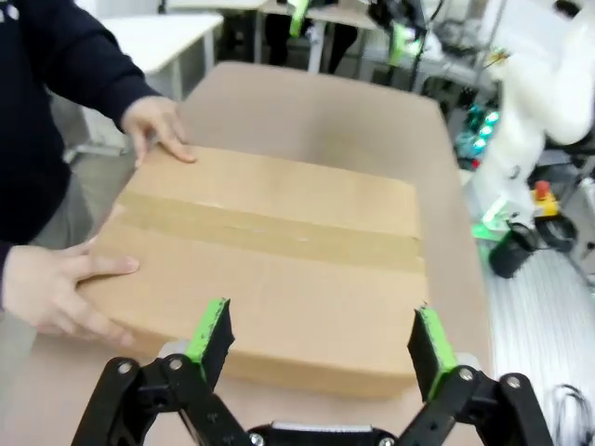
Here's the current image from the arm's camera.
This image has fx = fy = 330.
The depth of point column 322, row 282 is thirty-four centimetres.
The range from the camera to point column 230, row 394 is thirty-four centimetres.
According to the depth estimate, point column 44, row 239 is fifty-three centimetres from the camera.
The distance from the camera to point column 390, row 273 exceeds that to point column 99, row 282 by six centimetres.
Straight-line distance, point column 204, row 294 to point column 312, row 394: sixteen centimetres.
